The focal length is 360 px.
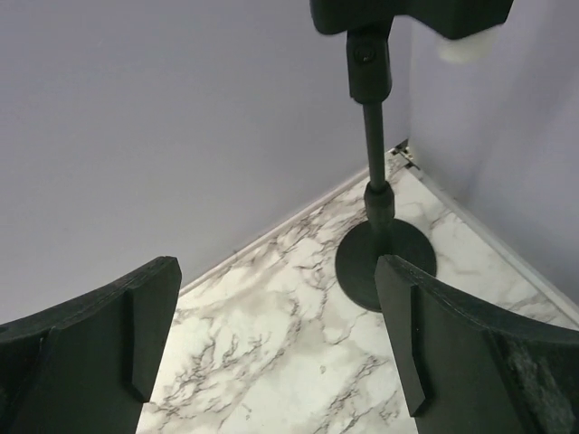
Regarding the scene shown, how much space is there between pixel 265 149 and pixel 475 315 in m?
0.31

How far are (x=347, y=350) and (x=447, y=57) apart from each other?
0.29 metres

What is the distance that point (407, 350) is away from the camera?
0.11 metres

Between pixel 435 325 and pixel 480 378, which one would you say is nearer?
pixel 480 378

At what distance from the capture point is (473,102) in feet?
1.12

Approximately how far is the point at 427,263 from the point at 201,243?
0.843 ft

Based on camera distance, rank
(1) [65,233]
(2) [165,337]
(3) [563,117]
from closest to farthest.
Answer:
(2) [165,337]
(3) [563,117]
(1) [65,233]

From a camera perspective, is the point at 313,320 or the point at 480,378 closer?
the point at 480,378

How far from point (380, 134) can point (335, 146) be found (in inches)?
8.05

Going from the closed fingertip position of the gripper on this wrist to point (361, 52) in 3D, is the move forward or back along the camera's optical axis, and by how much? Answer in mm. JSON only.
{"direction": "forward", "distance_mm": 22}

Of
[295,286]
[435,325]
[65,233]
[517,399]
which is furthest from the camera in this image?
[295,286]

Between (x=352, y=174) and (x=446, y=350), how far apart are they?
405mm

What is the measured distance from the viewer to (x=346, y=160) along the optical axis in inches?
17.88

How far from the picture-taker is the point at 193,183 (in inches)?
13.98

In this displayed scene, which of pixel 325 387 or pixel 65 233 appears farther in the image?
pixel 325 387

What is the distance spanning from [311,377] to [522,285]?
0.23 meters

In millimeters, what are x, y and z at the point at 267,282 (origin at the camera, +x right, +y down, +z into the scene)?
(-29, 76, 425)

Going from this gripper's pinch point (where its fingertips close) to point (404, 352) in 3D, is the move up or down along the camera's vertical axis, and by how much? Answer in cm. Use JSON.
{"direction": "down", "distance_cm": 2.4}

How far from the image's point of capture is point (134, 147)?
0.972ft

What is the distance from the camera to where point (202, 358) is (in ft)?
1.30

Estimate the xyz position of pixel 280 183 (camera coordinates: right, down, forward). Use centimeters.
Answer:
(-1.4, -4.2, 42.0)

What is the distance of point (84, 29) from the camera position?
22.2 cm

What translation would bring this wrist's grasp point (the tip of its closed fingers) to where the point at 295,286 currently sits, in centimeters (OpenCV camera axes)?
(1.0, 5.9, 26.5)

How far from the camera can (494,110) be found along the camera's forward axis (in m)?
0.32

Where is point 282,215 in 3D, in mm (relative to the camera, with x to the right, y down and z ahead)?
(-12, -4, 463)

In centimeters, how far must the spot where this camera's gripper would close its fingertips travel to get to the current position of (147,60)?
19.7

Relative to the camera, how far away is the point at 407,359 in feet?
0.37
